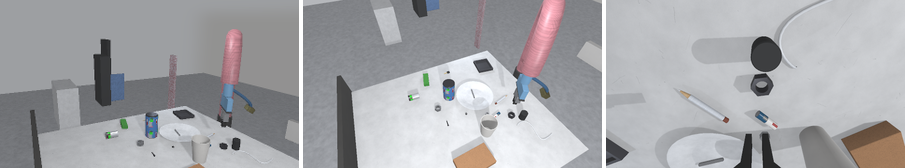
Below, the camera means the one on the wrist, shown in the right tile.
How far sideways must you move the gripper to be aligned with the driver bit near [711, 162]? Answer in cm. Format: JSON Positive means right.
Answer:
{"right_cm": -10.9}
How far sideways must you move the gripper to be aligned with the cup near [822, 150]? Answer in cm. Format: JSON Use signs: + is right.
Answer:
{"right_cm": 11.0}
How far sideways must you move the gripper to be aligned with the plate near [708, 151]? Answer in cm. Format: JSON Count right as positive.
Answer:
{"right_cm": -11.2}
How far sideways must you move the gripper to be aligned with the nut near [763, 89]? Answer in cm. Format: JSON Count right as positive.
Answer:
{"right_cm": 1.2}
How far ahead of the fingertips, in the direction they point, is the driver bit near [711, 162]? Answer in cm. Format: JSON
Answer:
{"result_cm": 10.0}
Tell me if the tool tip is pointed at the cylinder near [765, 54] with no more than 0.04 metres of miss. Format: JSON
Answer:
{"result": false}
